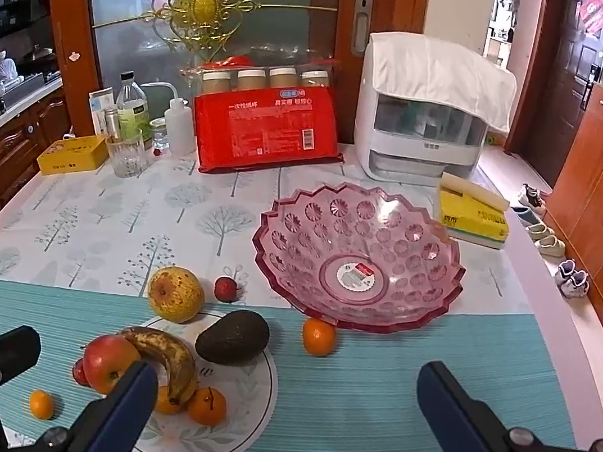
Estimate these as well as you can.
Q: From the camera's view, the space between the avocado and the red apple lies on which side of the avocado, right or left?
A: Left.
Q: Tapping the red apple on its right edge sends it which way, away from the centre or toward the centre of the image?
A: Away from the centre.
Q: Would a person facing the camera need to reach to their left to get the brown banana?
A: No.
